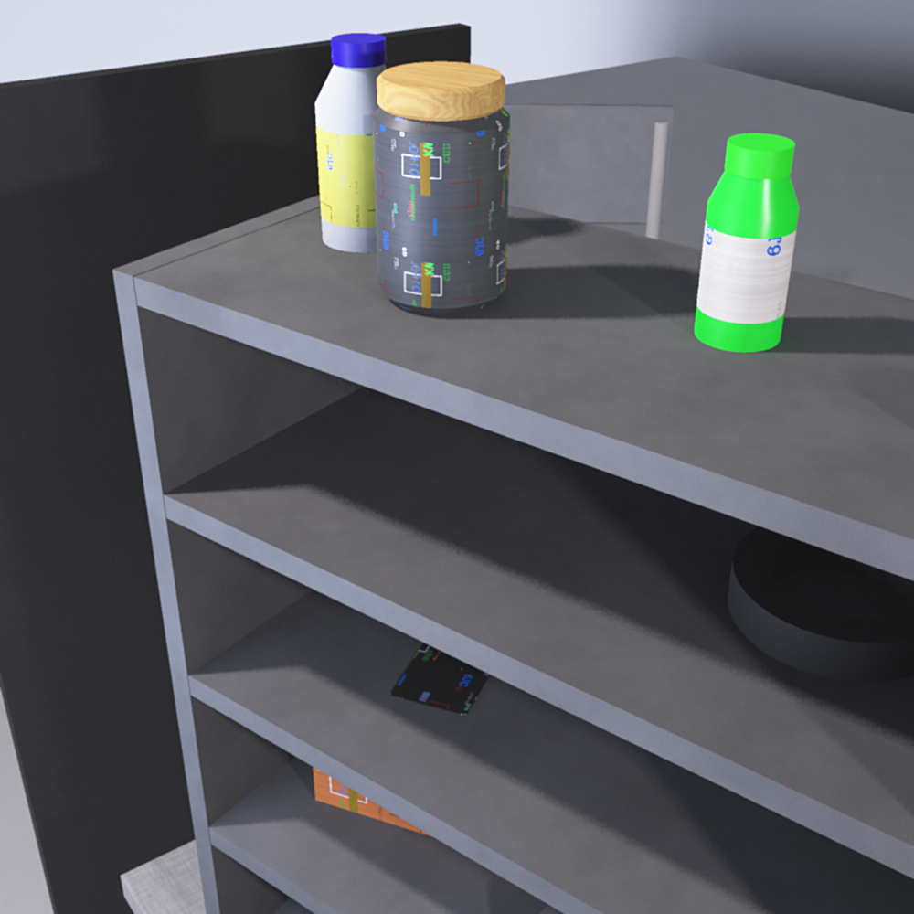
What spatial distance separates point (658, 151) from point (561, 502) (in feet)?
5.911

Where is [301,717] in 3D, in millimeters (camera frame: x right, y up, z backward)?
(-99, -166, -781)

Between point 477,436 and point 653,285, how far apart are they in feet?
0.622

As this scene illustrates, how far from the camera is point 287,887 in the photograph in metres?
0.851

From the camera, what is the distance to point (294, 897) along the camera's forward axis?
2.787 feet

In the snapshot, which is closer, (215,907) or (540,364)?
(540,364)

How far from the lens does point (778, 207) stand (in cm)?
56.0

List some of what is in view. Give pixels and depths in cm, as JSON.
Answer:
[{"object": "jar", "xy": [441, 185], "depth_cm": 59.2}]

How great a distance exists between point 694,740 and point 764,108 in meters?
5.697

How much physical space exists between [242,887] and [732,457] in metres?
0.620

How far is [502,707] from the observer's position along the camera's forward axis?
78.9 cm

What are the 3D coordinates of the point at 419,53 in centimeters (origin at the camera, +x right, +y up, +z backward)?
(-3.7, 39.6, -120.1)

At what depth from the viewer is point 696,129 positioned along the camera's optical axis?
215.26 inches

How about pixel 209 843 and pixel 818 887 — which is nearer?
pixel 818 887

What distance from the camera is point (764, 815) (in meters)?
0.709

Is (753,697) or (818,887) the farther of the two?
(818,887)

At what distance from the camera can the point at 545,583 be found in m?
0.667

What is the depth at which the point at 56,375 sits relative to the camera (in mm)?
1116
